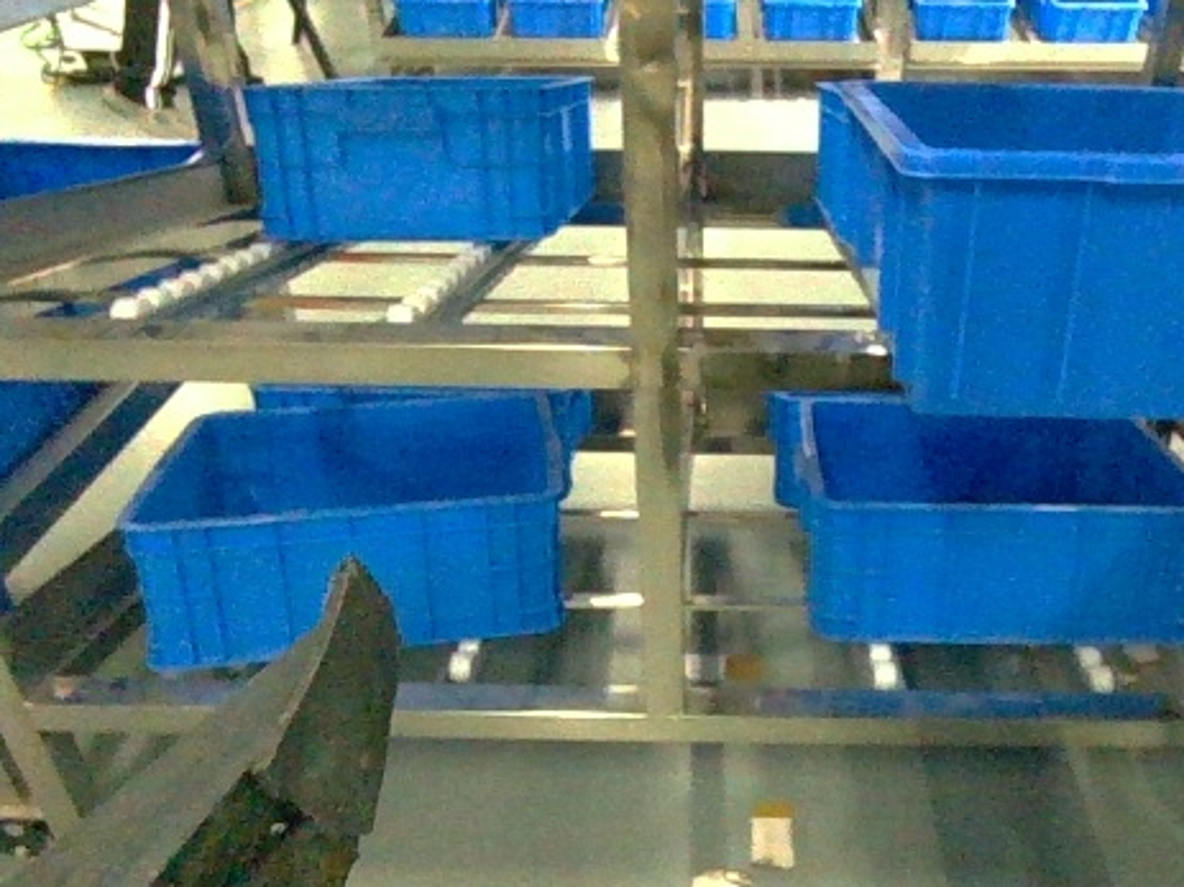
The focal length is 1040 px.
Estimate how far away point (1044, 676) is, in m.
1.41
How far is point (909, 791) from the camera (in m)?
1.30
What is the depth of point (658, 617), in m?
0.97
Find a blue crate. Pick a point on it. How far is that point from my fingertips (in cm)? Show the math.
Where the fingertips would meet: pixel (827, 623), depth ≈ 10.0 cm
Blue crate: pixel (364, 157), depth ≈ 107.9 cm
Forward = object depth − fingertip depth = 107.9 − 10.0 = 97.9 cm
Right of the fingertips ≈ -39.8 cm
Down from the fingertips ≈ -26.6 cm
Total distance = √(forward² + right² + down²) = √(97.9² + (-39.8)² + (-26.6)²) = 109.0 cm
